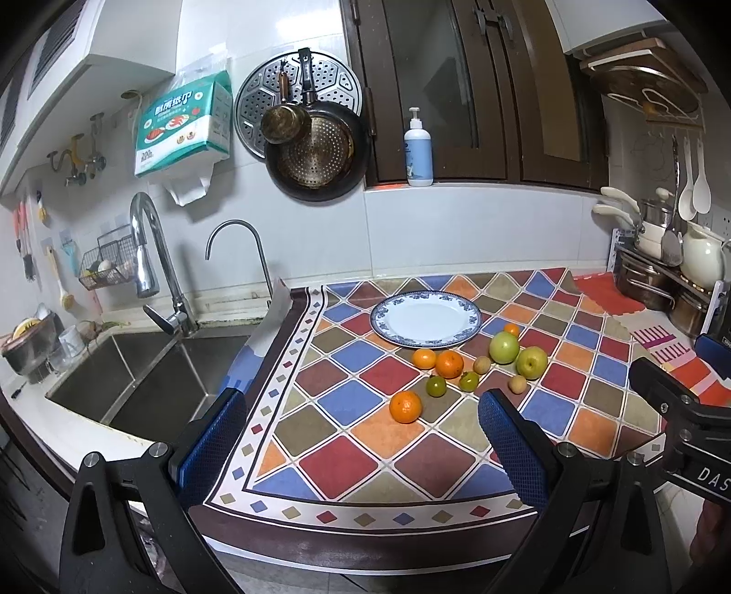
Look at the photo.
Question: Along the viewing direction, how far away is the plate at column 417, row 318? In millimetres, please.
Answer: That's 550mm.

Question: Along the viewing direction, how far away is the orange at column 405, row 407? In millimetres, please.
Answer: That's 319mm.

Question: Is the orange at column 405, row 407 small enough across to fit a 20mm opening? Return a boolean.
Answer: false

